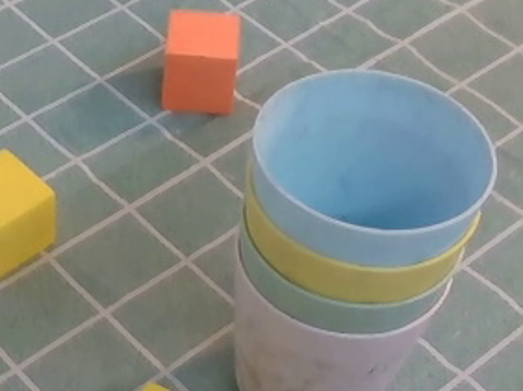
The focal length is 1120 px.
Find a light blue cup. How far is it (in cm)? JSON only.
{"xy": [377, 171], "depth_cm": 39.2}
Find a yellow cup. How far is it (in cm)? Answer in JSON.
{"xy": [347, 282], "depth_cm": 35.5}
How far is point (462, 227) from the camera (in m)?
0.343
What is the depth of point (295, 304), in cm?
37.6
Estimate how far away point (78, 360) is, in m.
0.472
